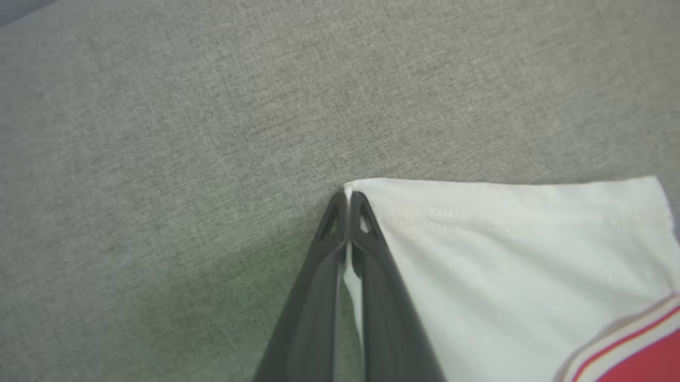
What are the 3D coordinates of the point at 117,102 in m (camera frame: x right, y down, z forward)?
(-0.063, -0.023, 0.071)

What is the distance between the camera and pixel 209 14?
0.074 metres

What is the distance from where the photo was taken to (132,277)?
71 millimetres

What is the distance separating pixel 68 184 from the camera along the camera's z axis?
0.070 meters

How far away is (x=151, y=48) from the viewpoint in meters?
0.072

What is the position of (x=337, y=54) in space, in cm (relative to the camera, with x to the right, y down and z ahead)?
(0.0, -3.8, 7.6)

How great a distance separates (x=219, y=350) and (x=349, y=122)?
7.7 centimetres

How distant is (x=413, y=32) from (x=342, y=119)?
0.035m

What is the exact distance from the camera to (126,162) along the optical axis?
0.071m

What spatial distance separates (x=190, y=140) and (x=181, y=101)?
12mm

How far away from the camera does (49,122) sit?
0.070 m

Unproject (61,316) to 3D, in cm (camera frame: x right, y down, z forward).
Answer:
(-8.1, 3.9, 7.0)

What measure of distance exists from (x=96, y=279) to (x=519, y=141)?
132 millimetres

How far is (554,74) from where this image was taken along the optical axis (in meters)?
0.081

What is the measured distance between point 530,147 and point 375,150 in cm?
5.0

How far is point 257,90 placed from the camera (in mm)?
74

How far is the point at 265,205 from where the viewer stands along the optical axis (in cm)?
7.4

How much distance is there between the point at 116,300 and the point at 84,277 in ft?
0.037
